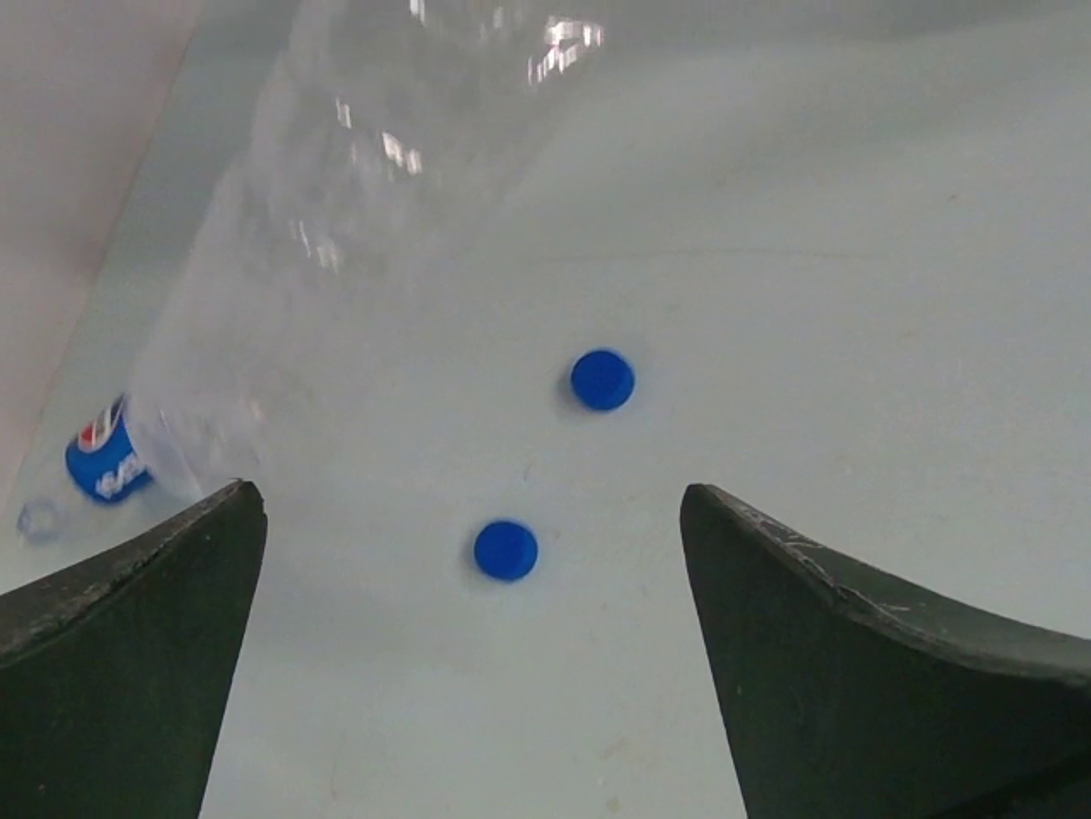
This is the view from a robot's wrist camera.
- If y coordinates were measured upward from the bottom edge of the photo, which of the blue cap seen at column 505, row 550 or the bottle seen at column 415, row 92 would have the larger y?
= the bottle
- If a printer prints this photo starting from its top edge, which of the bottle seen at column 415, row 92 or the blue cap seen at column 505, row 550 gets printed first?
= the bottle
